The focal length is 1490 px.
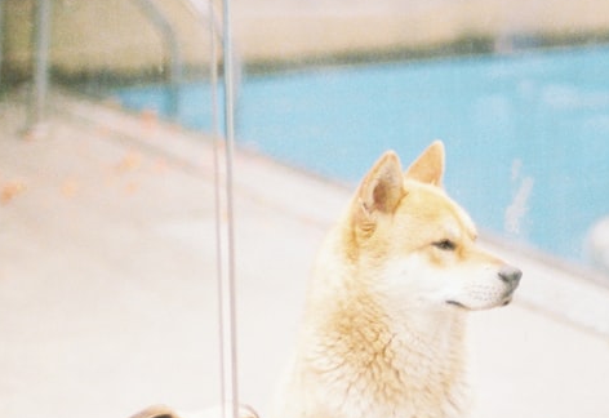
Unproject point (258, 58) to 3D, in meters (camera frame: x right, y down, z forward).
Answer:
(-0.11, -0.35, 3.49)

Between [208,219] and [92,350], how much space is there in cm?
51

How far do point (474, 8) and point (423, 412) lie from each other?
104 cm

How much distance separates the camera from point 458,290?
11.0 ft

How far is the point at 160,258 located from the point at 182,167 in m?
0.32

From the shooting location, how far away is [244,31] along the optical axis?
345 centimetres

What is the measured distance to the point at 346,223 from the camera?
339 cm

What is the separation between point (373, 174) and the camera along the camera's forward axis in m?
3.37

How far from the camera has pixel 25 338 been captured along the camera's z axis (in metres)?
3.72

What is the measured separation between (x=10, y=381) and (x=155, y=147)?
2.34 feet

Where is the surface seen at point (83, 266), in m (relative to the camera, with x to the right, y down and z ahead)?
(-0.56, 0.14, 3.74)

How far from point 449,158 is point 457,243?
0.28 meters

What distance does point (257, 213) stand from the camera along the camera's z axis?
3525 millimetres

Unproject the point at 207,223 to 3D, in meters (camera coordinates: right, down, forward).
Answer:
(-0.23, 0.04, 3.57)

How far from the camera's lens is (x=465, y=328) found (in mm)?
3470

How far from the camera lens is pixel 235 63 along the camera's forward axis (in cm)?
344

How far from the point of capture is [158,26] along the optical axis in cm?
346

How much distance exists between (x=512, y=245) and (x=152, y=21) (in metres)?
1.05
